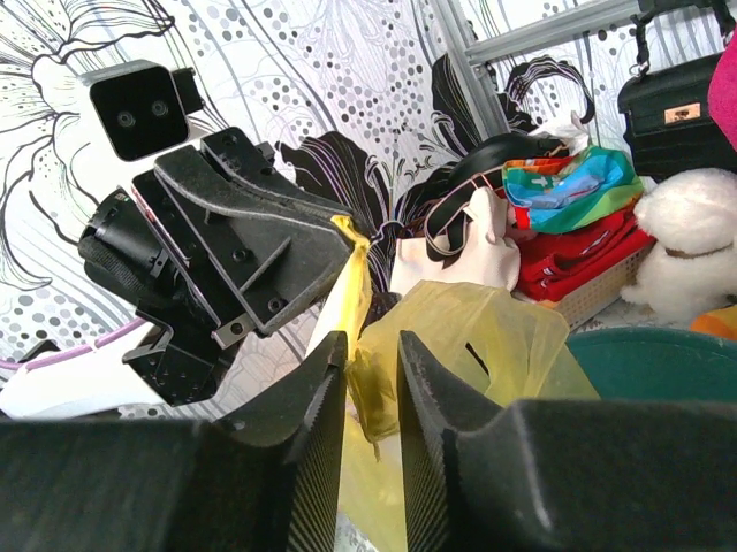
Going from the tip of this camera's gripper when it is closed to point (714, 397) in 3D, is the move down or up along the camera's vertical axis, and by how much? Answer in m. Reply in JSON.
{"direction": "down", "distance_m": 0.065}

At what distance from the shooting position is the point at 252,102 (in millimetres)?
741

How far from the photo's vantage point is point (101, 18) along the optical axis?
62.8 centimetres

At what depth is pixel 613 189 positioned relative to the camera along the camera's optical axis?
2.348 ft

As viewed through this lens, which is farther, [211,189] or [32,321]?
[32,321]

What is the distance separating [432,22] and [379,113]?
0.201 meters

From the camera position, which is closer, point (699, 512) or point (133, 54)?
point (699, 512)

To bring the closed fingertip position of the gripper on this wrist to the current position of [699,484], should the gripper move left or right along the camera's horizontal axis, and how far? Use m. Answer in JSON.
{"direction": "right", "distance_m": 0.023}

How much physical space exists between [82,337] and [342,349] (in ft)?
2.460

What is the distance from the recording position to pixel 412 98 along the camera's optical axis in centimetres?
86.8

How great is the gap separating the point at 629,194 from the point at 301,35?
0.602 meters

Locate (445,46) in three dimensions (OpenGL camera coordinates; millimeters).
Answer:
(146, 461, -869)

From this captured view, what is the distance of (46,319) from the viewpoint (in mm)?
687

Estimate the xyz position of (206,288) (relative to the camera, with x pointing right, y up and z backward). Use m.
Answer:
(-0.079, -0.003, -0.217)

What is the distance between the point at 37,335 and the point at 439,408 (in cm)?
80.7

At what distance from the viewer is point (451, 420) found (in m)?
0.074

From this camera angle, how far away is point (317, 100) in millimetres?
787

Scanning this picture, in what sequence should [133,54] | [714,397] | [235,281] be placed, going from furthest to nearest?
[133,54] > [714,397] > [235,281]

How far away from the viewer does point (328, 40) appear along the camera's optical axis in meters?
0.767

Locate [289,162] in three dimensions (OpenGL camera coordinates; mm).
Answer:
(-143, 213, -795)

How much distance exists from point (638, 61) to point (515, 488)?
69.7 centimetres

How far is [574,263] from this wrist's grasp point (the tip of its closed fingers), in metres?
0.595

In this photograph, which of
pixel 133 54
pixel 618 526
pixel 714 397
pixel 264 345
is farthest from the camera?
pixel 264 345

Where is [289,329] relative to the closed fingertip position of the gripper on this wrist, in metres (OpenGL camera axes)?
(-0.158, -0.074, -0.729)

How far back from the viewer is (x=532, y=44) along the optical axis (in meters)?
0.732

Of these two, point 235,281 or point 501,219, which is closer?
point 235,281

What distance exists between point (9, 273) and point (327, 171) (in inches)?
20.62
